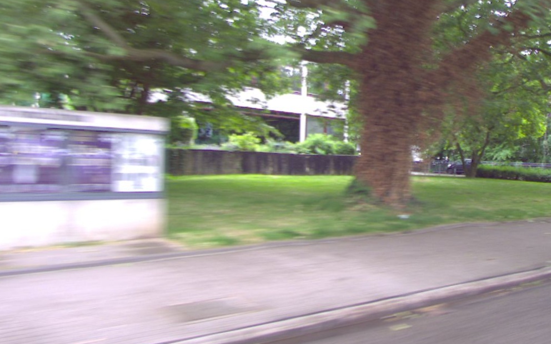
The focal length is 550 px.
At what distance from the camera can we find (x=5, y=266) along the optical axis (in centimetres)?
672

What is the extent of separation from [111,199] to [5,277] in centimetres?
206

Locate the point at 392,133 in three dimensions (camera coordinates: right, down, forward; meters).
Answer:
(2.73, -0.85, 12.56)

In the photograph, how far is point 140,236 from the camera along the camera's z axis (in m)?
8.52

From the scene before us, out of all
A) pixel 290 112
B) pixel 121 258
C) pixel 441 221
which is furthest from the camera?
pixel 290 112

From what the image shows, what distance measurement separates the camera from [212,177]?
26.0 meters

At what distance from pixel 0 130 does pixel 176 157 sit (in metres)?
19.5

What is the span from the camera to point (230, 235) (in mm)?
8630

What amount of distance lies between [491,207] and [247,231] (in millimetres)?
7644

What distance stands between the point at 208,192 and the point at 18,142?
33.7 feet

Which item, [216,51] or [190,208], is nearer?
[216,51]

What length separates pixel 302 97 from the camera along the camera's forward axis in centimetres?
4054

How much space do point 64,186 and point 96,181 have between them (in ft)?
1.38

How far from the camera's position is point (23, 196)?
7.60 m

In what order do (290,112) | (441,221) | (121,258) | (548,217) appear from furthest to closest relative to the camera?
1. (290,112)
2. (548,217)
3. (441,221)
4. (121,258)

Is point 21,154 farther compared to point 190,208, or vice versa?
point 190,208

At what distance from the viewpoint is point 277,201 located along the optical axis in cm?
1401

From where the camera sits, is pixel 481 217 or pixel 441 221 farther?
pixel 481 217

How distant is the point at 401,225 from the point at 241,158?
65.0ft

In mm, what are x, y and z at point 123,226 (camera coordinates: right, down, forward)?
(-2193, 762, 8356)

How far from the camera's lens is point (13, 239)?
7.58 metres

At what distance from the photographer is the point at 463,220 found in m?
11.3

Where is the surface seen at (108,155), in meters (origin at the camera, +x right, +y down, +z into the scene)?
(-2.38, -0.23, 8.27)
